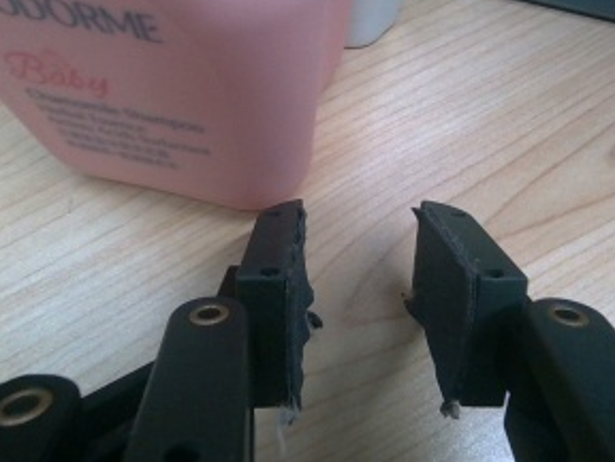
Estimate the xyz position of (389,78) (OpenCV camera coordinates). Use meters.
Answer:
(0.025, -0.046, 0.139)

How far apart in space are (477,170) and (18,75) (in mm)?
108

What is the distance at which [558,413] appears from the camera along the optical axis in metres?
0.054

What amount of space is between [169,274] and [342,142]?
0.058m

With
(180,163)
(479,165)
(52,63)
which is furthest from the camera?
(479,165)

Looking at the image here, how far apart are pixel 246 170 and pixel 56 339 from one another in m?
0.059

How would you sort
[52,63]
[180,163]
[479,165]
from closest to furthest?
[52,63] < [180,163] < [479,165]

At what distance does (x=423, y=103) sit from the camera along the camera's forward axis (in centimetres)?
13.5

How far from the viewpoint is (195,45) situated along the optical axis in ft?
0.217

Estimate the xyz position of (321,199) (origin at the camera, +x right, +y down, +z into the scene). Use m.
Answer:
(0.004, -0.008, 0.121)

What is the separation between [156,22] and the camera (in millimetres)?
63

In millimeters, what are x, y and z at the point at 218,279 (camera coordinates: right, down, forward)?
(-21, 12, 112)

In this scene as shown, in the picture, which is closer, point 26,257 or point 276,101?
point 276,101

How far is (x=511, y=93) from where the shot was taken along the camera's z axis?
137 millimetres

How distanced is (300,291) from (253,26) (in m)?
0.043

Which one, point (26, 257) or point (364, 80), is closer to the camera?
point (26, 257)

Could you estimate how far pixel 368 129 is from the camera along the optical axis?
0.131 meters

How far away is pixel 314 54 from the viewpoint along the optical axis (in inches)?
3.03

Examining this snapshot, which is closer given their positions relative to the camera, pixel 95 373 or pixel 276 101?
pixel 276 101

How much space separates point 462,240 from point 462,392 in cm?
2.5

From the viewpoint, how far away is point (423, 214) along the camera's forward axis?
91 millimetres

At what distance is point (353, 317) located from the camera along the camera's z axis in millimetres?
108

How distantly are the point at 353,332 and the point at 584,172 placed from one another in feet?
0.260
